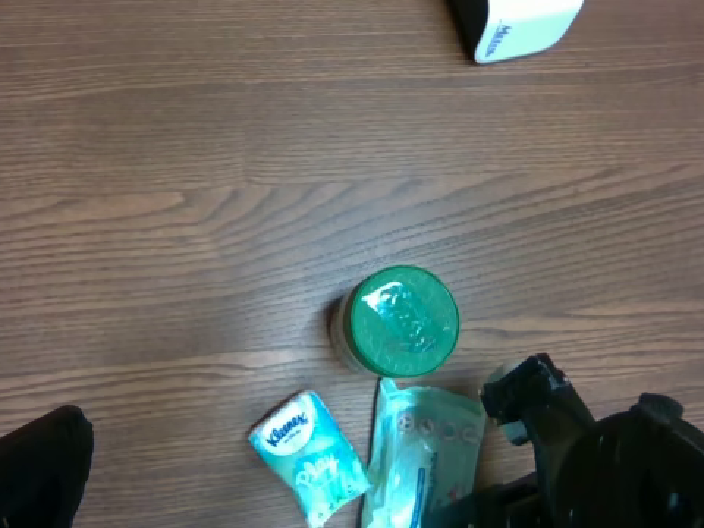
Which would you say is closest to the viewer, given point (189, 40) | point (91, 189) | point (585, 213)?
point (91, 189)

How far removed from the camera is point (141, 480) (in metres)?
0.31

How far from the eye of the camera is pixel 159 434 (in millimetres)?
317

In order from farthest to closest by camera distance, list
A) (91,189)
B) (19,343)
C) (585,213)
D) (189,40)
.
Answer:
1. (585,213)
2. (189,40)
3. (91,189)
4. (19,343)

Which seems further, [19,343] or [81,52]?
[81,52]

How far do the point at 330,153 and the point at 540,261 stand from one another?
19.1cm

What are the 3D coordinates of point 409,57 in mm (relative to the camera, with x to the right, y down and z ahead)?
(49, -176, 408)

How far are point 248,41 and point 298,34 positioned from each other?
0.04 metres

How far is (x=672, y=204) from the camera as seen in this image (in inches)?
16.68

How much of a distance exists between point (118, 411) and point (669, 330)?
0.43m

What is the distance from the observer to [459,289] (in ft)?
1.23

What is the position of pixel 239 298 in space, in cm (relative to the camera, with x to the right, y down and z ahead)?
(-8.2, 2.5, 34.4)

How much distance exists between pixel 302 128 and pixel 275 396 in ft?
0.68

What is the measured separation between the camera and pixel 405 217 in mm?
378

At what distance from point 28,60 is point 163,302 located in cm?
21.4

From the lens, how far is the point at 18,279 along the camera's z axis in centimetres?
32.1

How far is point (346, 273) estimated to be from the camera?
0.36m

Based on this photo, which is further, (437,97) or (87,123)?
(437,97)

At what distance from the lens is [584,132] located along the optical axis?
42.3 cm

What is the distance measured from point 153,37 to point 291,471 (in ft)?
1.12

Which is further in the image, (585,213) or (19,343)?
(585,213)

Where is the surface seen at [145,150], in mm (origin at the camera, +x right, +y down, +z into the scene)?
(-155, -85, 354)

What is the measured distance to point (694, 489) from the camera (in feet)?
0.24
